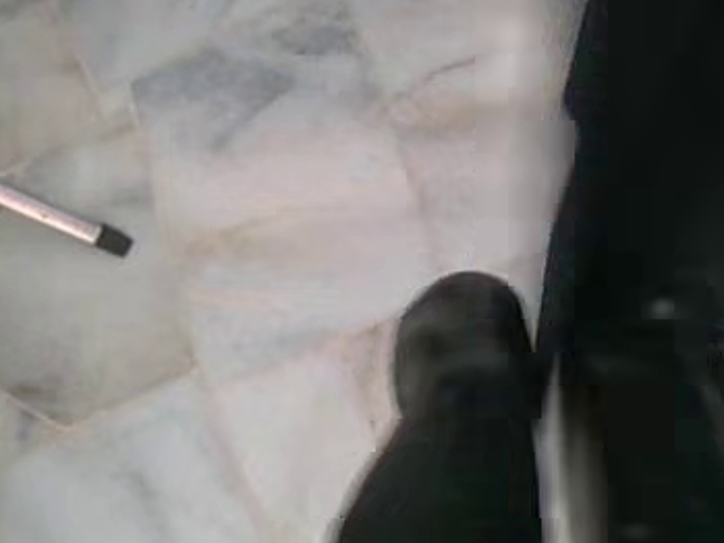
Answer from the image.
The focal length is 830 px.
Let me know whether the marble floor at (229, 204) is farther from the camera than 1300mm.
(a) Yes (b) No
Answer: b
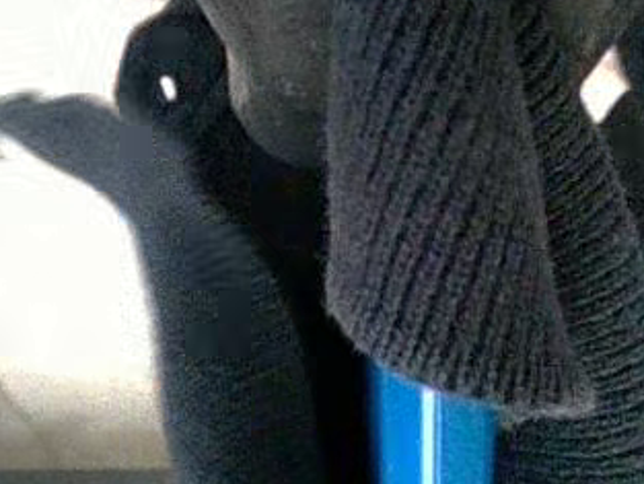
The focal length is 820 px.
Let me know whether point (163, 85) is farther from the camera than 58mm.
(a) Yes (b) No
Answer: a
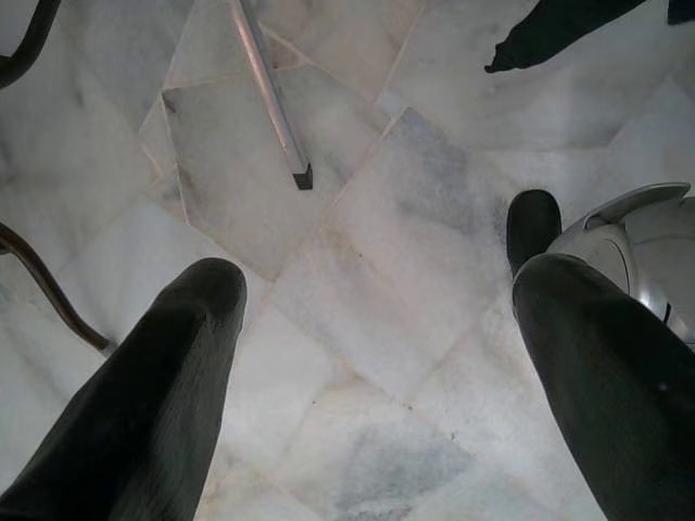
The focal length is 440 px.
Let me know whether the marble floor at (358, 217) is farther from the camera than 400mm.
(a) No (b) Yes
Answer: b
